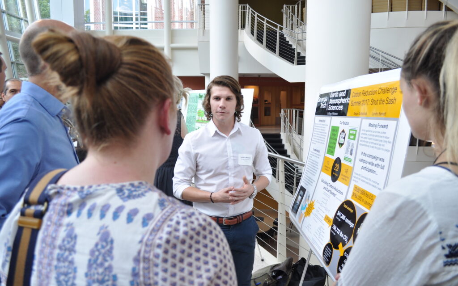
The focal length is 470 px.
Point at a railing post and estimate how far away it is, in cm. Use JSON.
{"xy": [281, 218], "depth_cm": 354.8}
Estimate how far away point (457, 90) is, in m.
1.24
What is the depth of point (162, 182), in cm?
310.6
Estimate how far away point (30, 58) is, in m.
1.78
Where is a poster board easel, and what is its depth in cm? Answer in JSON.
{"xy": [349, 162], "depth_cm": 202.1}
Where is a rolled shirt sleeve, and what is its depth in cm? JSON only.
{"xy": [184, 168], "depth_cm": 238.0}
